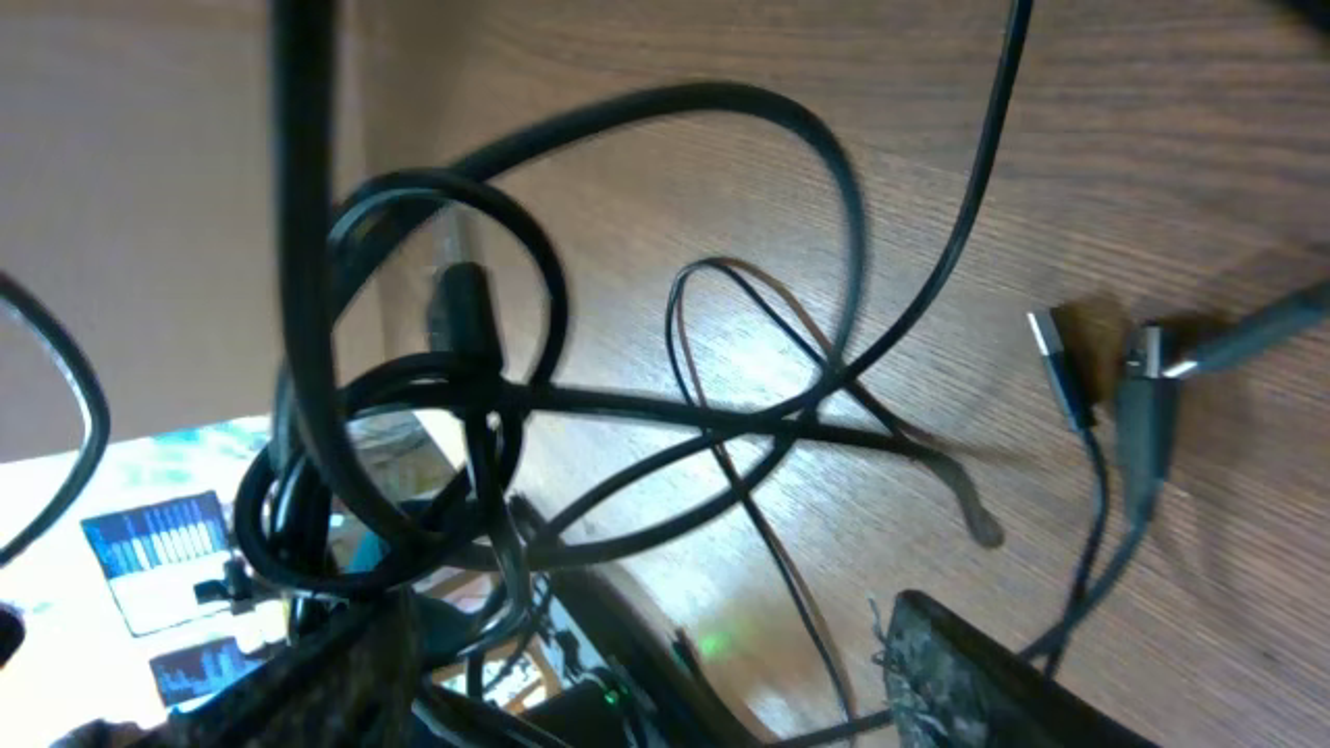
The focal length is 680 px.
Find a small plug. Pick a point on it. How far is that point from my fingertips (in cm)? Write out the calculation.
Where the fingertips would meet: pixel (657, 620), depth: about 9.5 cm
Small plug: pixel (1069, 393), depth: about 18.6 cm
Ahead = object depth - fingertip depth = 18.6 - 9.5 = 9.1 cm
Right of the fingertips: about 11.4 cm
Down from the fingertips: about -2.9 cm
Total distance = sqrt(ahead^2 + right^2 + down^2) = sqrt(9.1^2 + 11.4^2 + (-2.9)^2) = 14.9 cm
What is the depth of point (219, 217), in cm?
64.4
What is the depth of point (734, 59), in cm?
26.6
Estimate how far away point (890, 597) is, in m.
0.257
